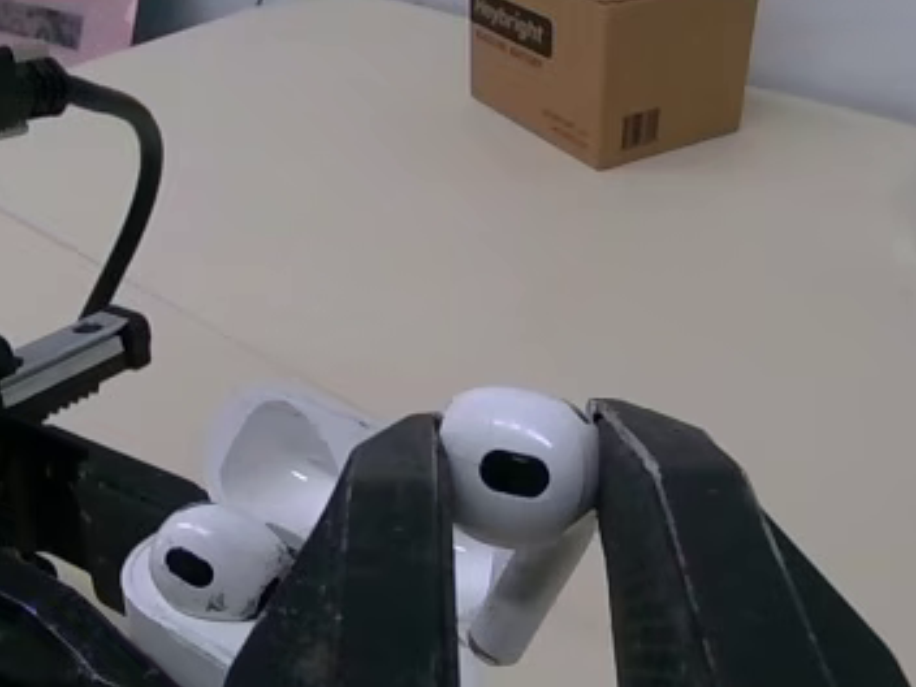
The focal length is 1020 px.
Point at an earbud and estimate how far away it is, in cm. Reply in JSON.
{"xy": [219, 563], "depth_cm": 13.3}
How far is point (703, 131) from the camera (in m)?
0.586
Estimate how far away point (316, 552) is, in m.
0.074
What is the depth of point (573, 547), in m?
0.100
